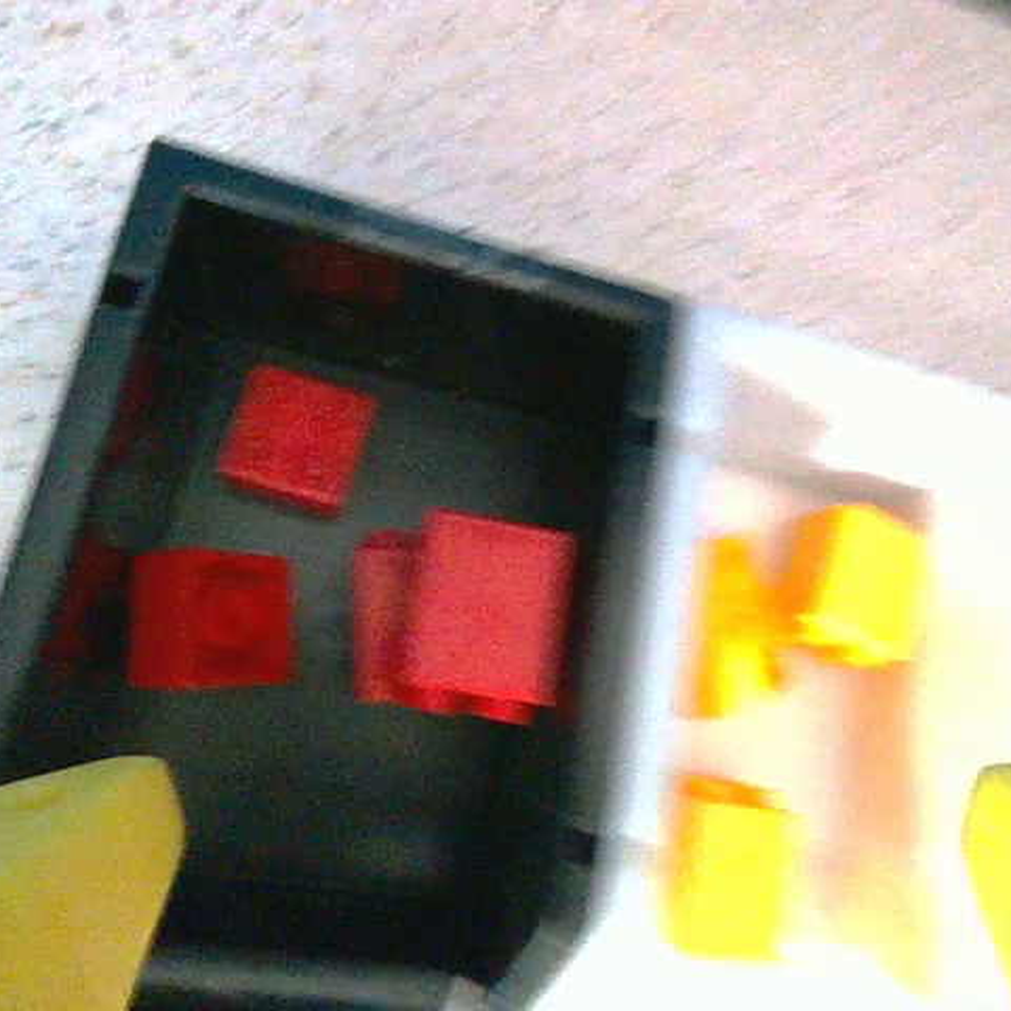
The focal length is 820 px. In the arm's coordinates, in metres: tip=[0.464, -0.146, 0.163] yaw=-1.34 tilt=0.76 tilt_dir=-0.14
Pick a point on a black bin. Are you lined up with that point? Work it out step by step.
Black bin: at (114, 316)
Spot straight below the gripper: (399, 738)
Gap right in the image ≈ -0.068 m
Gap up in the image ≈ 0.082 m
Image right, in the arm's axes = (cos(yaw), sin(yaw)) = (cos(-1.34), sin(-1.34)) = (0.229, -0.973)
Image up, in the arm's axes = (-sin(yaw), cos(yaw)) = (0.973, 0.229)
Move = gap right * image right + gap up * image up = -0.068 * (0.229, -0.973) + 0.082 * (0.973, 0.229) = (0.064, 0.085) m
Target = tip + move = (0.464, -0.146) + (0.064, 0.085) = (0.528, -0.061) m
Distance to move = sqrt(0.064^2 + 0.085^2) = 0.106 m
Lined up (within 0.02 m)? 0.106 >= 0.02, so no
